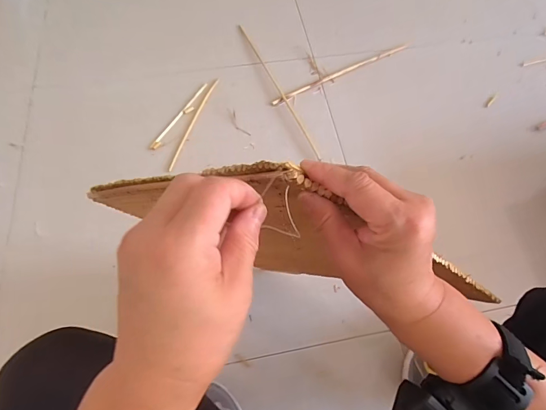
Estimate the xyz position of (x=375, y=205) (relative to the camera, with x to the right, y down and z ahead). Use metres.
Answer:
(0.063, 0.000, 0.219)

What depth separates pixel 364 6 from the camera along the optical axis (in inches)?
46.62

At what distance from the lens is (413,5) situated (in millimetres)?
1179

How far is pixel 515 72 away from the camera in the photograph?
3.448 feet

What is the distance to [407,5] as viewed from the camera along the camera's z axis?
1.19 m

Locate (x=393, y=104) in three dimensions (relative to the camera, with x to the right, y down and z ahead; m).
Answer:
(0.378, -0.314, 1.109)

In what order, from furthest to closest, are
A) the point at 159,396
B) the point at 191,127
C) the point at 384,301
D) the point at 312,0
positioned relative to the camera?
the point at 312,0, the point at 191,127, the point at 384,301, the point at 159,396

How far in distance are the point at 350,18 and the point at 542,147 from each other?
2.280 ft

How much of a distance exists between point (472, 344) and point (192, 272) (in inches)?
7.86

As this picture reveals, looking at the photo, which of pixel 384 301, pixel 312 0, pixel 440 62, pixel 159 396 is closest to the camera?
pixel 159 396

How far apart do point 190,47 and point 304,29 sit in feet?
1.15

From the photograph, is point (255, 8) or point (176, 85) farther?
point (255, 8)

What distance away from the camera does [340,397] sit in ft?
2.43

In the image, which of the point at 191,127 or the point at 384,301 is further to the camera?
the point at 191,127

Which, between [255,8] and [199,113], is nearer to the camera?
[199,113]

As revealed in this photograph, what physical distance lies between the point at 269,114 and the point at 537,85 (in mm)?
804

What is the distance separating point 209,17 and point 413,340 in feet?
3.84

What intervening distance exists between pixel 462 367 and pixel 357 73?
3.081 feet

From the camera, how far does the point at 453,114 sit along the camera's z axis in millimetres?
1089

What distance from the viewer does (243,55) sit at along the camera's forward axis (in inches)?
42.16

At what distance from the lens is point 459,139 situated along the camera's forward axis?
3.621 ft

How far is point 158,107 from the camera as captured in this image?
98.1 cm

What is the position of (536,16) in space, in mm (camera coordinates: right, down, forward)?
(857, -611, 1133)
